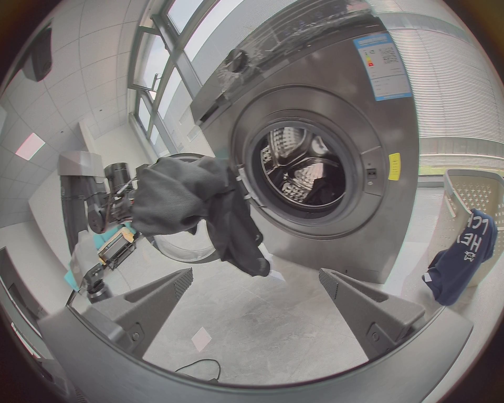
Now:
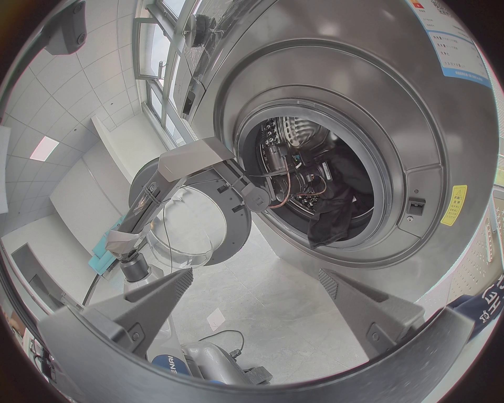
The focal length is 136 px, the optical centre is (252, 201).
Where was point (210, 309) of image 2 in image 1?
[206, 313]
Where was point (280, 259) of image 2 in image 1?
[273, 256]
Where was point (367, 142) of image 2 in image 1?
[337, 140]
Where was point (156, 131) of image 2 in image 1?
[140, 142]
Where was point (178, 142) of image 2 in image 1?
[162, 155]
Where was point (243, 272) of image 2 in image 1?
[238, 273]
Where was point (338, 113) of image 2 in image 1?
[321, 126]
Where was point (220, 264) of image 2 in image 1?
[215, 267]
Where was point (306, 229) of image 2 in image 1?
[299, 215]
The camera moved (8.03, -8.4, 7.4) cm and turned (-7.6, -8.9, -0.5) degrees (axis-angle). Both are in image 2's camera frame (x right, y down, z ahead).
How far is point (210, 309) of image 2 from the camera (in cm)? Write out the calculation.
In image 1: (206, 313)
Lens distortion: too large to triangulate
Depth by eye ≈ 59.3 cm
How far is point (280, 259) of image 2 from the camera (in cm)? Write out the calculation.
In image 1: (273, 256)
Lens distortion: small
Without the rotation = (273, 256) rotated by (7.6, 8.9, 0.5) degrees = (294, 238)
Shift in y = 238 - 259 = -21 px
Pixels from centre = 238 - 201 = 37 px
Depth = (focal length · move down - pixels from centre · move ahead) / shift = (136 · (-8.4) - 37 · 7.4) / (-21) = (-1142.4 - 273.8) / (-21) = -1416.2 / (-21) = 67.4 cm
